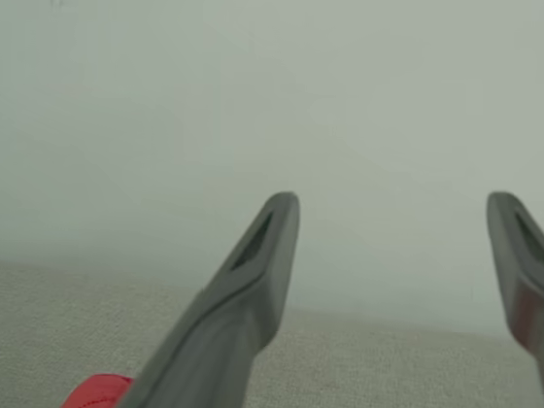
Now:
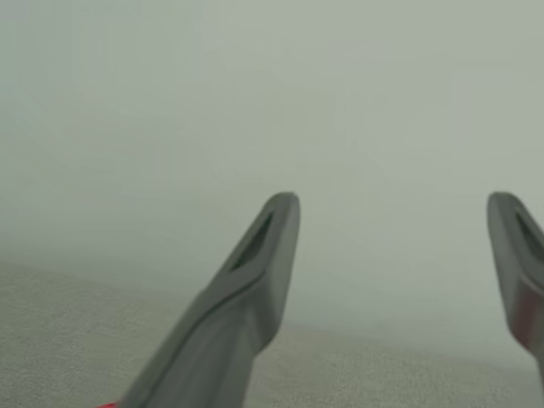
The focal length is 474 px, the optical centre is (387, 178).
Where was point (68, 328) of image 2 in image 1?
[41, 313]
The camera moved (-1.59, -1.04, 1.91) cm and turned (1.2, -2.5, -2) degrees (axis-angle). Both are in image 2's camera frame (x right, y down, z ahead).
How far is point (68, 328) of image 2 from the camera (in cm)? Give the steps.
In image 1: (41, 313)
Lens distortion: too large to triangulate
Depth ≈ 36.3 cm
